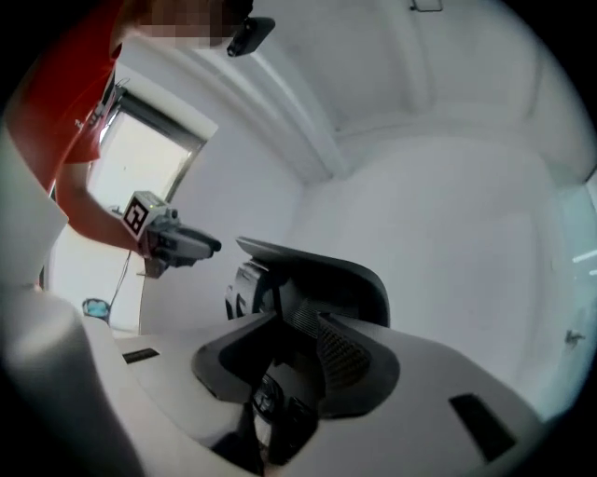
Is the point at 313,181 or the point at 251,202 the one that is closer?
the point at 251,202

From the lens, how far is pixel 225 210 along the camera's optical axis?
0.992 metres

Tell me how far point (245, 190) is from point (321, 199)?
0.767m

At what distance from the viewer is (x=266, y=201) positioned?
1274 millimetres

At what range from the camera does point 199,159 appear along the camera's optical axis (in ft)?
2.551

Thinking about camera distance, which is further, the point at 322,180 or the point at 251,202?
the point at 322,180

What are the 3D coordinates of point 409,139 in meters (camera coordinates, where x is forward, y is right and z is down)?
(1.111, 1.209, -1.087)

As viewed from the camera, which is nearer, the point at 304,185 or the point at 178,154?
the point at 178,154

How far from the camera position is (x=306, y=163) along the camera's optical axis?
1349 mm

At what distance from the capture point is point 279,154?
130.6 cm

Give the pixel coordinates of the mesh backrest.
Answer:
[321,271]

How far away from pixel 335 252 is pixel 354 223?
0.299 meters

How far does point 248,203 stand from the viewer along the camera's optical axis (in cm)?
113.6

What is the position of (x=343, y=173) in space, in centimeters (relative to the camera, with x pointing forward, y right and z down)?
(134.3, 46.0, -66.9)

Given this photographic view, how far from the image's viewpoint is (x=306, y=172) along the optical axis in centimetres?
148.6

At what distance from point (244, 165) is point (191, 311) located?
1224 millimetres

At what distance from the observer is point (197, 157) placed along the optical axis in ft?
2.518

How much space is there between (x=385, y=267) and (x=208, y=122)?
5.513 feet
